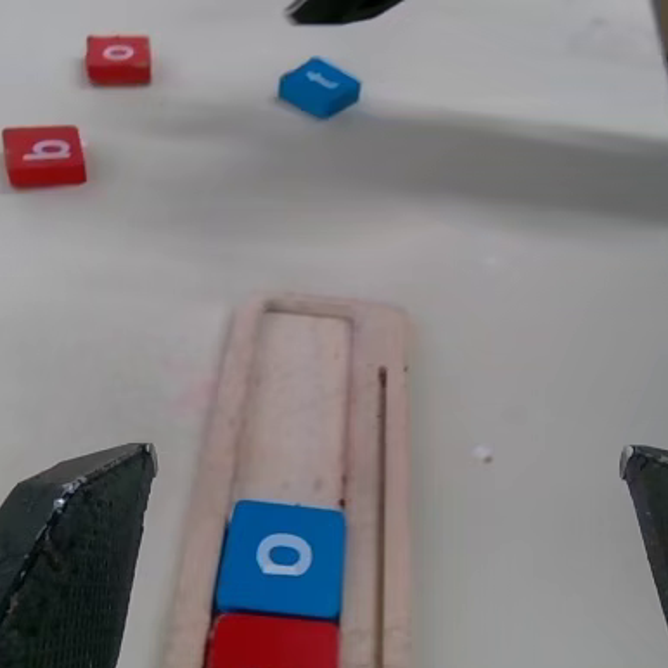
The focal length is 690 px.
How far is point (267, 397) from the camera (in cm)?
21.1
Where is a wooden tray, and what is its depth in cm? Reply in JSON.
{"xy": [312, 407], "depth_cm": 21.1}
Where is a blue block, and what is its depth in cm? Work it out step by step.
Pixel: (284, 549)
Opposite edges: (224, 555), (343, 565)
Apparent size = √((343 - 224)² + (565 - 555)²) = 119 px
Real size ≈ 3.1 cm
Distance from the camera = focal length · real size / apparent size = 690 · 3.1 / 119 = 18.0 cm
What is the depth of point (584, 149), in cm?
32.6
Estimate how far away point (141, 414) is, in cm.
20.4
